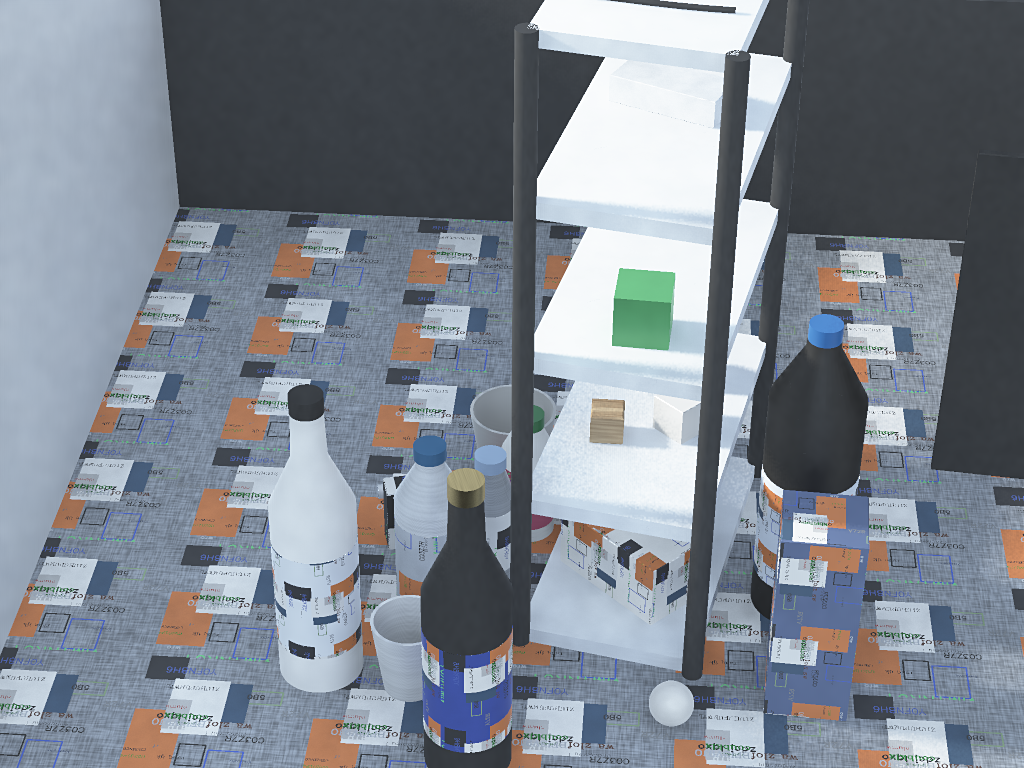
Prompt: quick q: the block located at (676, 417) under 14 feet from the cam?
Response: yes

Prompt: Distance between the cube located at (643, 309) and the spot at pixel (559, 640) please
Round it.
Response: 1 foot

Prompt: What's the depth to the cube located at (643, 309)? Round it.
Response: 6 feet

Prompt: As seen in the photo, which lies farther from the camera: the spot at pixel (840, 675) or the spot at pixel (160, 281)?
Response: the spot at pixel (160, 281)

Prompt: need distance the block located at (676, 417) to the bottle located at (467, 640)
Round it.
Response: 1 foot

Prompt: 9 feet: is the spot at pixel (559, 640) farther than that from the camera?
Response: no

